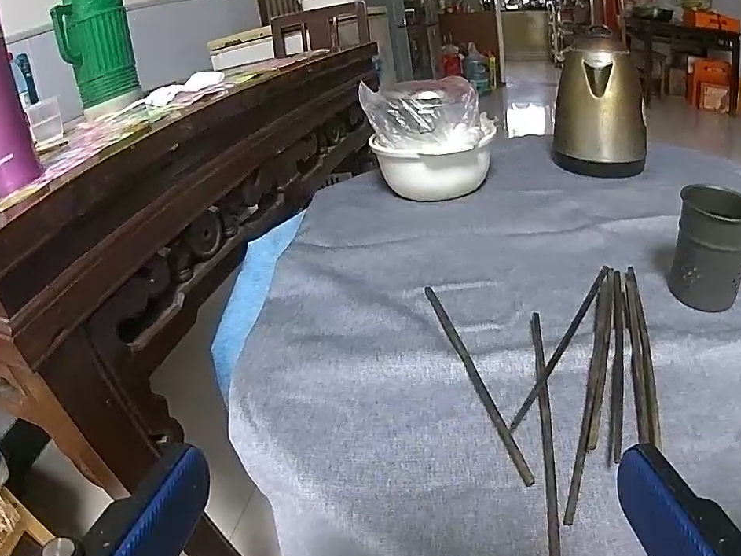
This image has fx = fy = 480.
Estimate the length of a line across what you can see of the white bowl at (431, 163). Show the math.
Real size ≈ 15.6 cm
Opposite edges: (379, 170), (489, 169)
Apparent size = √((489 - 379)² + (170 - 169)²) = 110 px
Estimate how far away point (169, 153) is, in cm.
44.9
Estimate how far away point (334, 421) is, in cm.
35.8
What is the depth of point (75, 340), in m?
0.351
